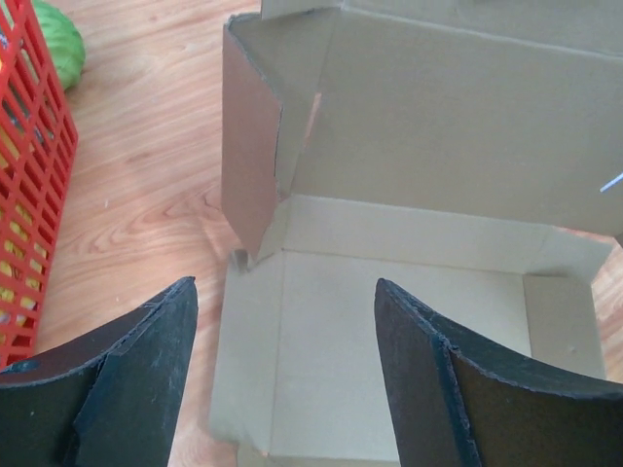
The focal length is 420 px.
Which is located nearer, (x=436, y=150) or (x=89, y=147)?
(x=436, y=150)

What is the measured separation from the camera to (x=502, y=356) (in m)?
0.086

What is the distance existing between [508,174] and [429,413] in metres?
0.296

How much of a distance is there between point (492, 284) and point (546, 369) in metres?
0.382

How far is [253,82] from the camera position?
20.9 centimetres

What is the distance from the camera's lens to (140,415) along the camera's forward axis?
0.091 m

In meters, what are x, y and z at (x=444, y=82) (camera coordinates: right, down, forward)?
(0.081, -0.093, 0.263)

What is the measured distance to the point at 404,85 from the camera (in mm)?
266

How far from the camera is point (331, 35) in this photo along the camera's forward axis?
229mm

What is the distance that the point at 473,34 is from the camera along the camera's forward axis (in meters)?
0.237

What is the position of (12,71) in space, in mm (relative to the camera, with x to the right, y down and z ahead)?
(-188, -102, 252)

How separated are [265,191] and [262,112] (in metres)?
0.059

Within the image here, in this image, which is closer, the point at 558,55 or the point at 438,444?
the point at 438,444

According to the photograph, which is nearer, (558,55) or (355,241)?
(558,55)

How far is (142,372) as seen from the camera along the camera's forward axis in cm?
9.2

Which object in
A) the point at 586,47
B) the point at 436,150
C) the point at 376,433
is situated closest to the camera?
the point at 586,47

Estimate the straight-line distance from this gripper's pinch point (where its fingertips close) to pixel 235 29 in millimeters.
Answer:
135

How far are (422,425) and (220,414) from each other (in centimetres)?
29.4

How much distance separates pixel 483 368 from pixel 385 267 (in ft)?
1.146

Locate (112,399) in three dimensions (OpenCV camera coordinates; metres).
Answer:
(-0.037, 0.031, 0.076)

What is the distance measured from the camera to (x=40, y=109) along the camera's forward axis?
0.997ft

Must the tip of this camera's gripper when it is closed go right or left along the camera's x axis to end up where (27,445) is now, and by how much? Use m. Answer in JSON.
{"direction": "left", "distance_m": 0.028}

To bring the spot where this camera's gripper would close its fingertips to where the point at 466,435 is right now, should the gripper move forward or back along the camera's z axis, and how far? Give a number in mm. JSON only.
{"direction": "back", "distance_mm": 74}

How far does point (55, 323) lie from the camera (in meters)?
0.352

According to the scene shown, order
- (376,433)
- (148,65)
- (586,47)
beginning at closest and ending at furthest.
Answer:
(586,47), (376,433), (148,65)

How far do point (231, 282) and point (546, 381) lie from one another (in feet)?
1.122

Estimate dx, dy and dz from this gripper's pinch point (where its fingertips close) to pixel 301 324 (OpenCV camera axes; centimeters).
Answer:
(0.0, 6.6, 24.1)
